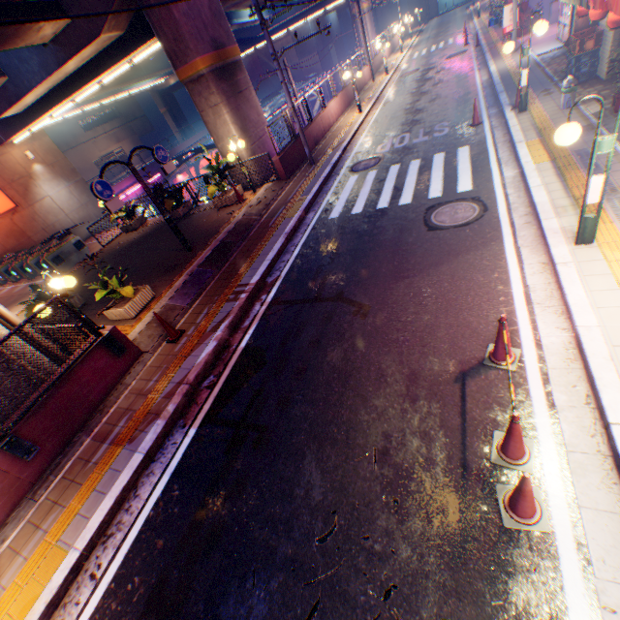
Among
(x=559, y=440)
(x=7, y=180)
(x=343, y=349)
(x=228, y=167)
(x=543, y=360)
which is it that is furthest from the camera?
(x=7, y=180)

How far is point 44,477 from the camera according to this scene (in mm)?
5656

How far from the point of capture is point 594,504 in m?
2.98

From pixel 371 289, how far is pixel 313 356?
1.97 m

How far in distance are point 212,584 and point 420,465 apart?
2.85m

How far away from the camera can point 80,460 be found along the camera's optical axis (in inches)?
224

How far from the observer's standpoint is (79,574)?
14.2ft

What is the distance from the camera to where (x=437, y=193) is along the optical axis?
854 centimetres

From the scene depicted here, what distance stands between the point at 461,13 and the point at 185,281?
5841cm

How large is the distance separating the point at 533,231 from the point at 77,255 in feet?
63.2

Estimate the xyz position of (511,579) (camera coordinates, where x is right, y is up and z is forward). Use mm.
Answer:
(1833, -2460, 2826)

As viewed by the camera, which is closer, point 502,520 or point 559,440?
point 502,520

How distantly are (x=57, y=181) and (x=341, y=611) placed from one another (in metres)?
29.2

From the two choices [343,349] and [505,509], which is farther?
[343,349]

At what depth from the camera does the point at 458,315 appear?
5227mm

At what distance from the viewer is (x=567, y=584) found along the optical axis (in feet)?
8.82

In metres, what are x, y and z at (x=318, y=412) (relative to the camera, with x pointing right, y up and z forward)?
(0.13, -1.60, 4.85)

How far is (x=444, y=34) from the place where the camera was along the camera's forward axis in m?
33.2

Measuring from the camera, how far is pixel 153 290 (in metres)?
9.87

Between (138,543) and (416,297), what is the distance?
19.3 feet

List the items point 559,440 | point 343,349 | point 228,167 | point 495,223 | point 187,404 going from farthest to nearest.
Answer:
point 228,167 > point 495,223 > point 187,404 > point 343,349 > point 559,440

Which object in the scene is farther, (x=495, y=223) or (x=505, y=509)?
(x=495, y=223)

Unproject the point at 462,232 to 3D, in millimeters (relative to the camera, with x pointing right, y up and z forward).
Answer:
(3365, 1698, 6836)
